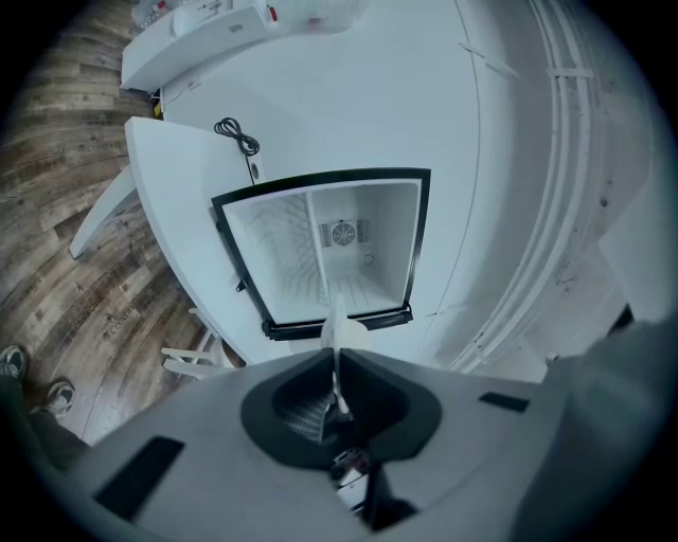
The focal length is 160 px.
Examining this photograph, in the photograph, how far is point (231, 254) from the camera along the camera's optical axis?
1.191ft

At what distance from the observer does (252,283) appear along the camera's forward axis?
38.7cm

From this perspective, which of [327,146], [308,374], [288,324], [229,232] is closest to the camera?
[308,374]

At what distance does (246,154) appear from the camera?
1.385 feet

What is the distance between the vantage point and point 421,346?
2.147 metres

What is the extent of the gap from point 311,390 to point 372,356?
0.042m

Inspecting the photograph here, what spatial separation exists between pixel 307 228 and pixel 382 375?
52.0 centimetres

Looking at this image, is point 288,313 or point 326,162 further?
point 326,162

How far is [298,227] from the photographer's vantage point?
527 mm

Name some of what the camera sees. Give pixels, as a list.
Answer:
- plate [337,326]

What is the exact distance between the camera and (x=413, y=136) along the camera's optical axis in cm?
67.7

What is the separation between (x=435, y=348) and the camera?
2295mm

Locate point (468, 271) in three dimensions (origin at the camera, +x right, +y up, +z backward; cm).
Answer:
(132.1, -1.4, -135.4)

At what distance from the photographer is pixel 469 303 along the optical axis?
1.664 meters

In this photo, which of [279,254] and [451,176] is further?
[451,176]

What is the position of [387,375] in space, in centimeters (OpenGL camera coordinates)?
(2.4, -5.1, -6.7)

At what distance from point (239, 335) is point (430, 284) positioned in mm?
1539

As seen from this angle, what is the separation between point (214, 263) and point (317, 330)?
13.39 inches
